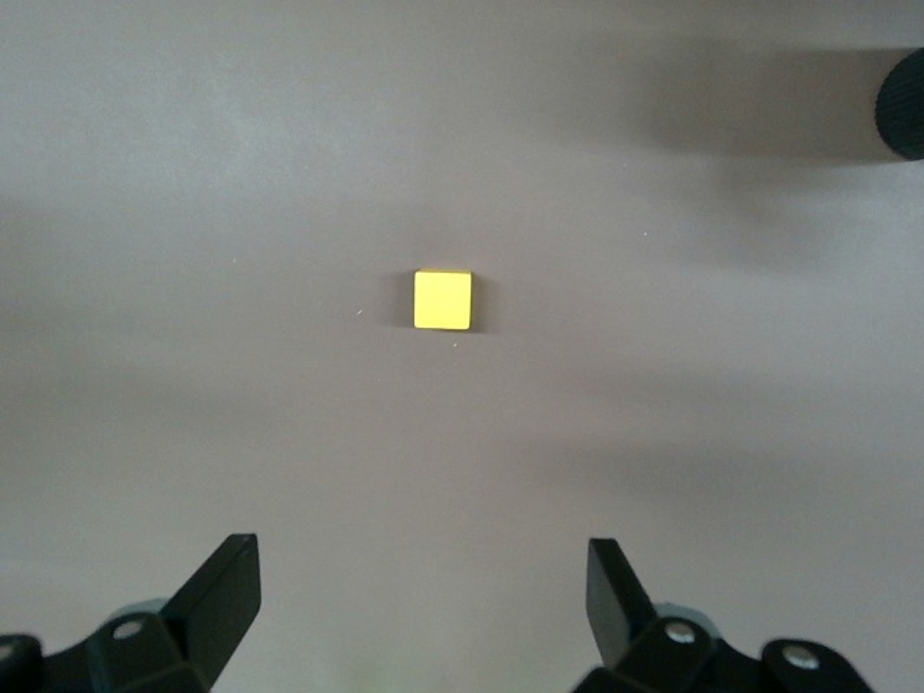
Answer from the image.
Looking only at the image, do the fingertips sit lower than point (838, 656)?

No.

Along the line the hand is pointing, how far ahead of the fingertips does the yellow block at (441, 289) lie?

Around 0.342 metres to go.

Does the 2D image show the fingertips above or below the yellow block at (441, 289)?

The fingertips appear below the yellow block at (441, 289) in the 2D image.

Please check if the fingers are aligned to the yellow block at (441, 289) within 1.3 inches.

No

